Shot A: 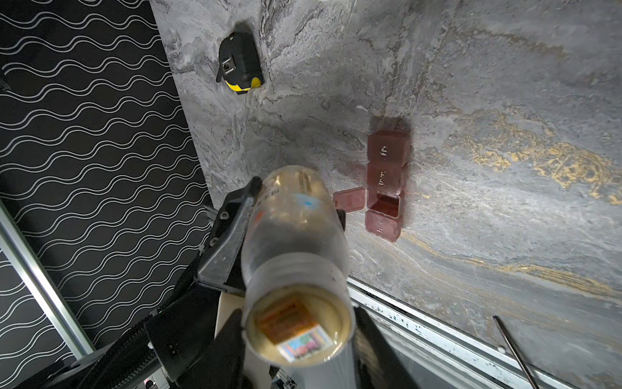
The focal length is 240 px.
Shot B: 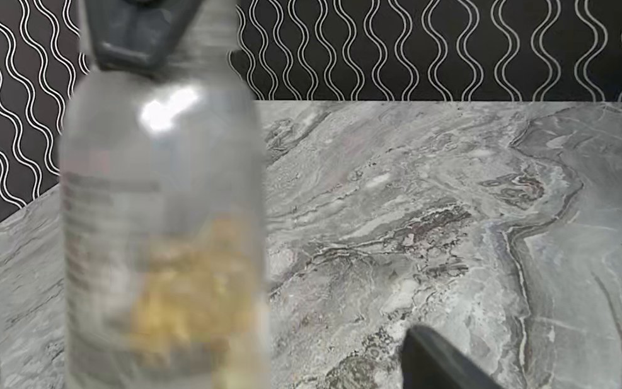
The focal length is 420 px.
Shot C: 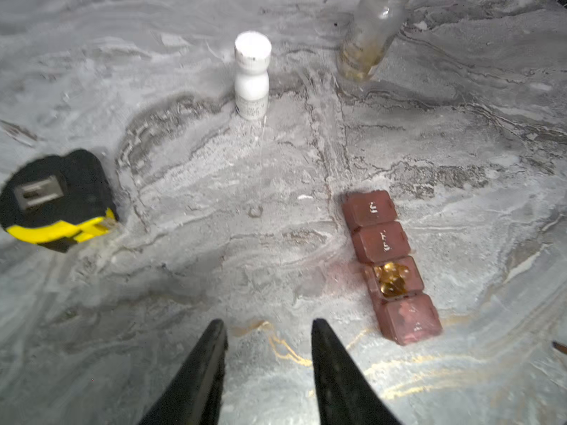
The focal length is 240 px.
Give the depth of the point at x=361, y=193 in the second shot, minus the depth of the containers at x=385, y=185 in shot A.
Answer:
22 cm
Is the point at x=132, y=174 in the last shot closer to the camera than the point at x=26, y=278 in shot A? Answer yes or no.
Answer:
yes
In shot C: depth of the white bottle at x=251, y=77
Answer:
21 cm
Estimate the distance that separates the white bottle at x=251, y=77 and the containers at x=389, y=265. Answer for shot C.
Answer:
19 cm
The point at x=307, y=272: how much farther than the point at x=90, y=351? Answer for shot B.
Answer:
31 cm
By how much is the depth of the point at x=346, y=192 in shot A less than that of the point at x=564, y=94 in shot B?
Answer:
35 cm
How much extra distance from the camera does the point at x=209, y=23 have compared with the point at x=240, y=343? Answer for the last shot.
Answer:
11 cm
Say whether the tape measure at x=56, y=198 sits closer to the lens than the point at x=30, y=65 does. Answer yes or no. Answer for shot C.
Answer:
yes
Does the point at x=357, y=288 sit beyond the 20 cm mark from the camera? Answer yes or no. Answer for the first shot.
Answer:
yes
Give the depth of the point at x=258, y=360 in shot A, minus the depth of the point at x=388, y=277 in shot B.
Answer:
-23 cm
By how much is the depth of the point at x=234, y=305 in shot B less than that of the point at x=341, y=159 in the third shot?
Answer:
16 cm
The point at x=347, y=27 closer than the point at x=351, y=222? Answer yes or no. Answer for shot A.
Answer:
yes
